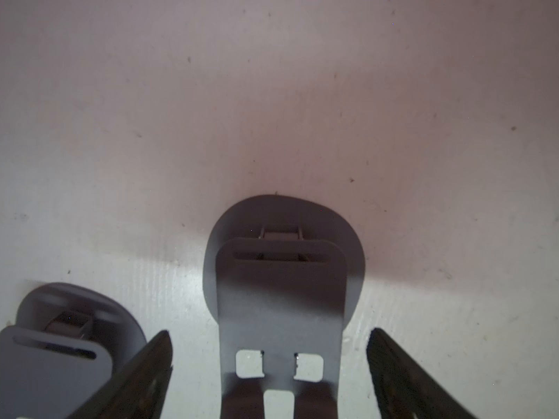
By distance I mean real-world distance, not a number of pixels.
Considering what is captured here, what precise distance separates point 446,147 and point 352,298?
82 millimetres

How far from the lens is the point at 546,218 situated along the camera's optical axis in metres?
0.117

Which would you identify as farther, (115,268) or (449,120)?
(115,268)

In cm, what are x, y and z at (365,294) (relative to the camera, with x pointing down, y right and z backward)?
(4.3, 4.6, -12.9)

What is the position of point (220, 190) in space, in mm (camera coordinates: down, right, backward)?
(-9, -30, -119)

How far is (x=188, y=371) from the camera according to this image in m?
0.143

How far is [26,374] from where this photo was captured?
0.125m

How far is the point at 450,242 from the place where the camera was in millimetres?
121

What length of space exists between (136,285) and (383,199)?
14.1 cm

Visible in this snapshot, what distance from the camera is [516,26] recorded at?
0.101m

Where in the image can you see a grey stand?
[280,289]

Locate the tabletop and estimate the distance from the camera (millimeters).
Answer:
(276, 91), 108 millimeters

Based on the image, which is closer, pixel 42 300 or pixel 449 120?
pixel 449 120

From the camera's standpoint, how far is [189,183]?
119mm

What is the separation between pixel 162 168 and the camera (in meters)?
0.117

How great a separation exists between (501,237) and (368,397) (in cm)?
11.1

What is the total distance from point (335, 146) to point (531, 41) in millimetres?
88

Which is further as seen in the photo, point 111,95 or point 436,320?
point 436,320

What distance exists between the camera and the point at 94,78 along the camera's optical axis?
10.9 centimetres
